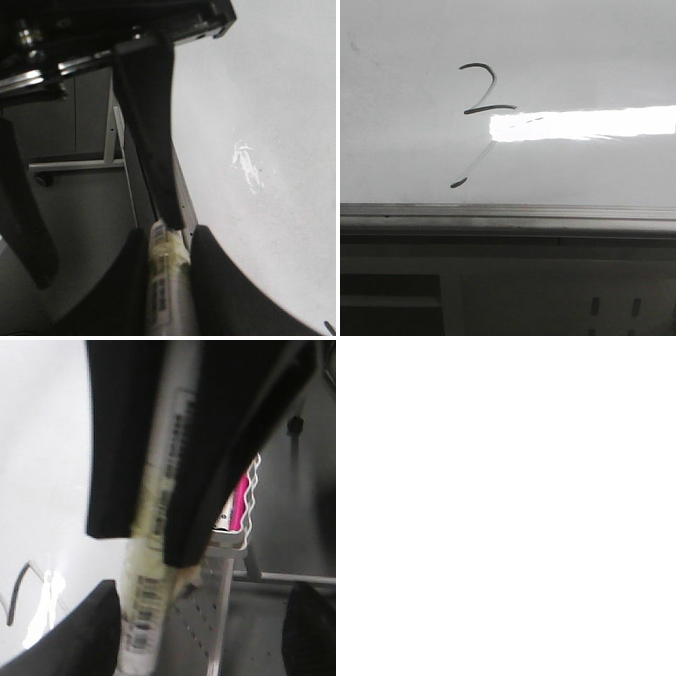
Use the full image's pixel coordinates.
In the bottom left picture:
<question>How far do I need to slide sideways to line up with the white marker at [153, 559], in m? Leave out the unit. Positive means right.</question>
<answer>-0.013</answer>
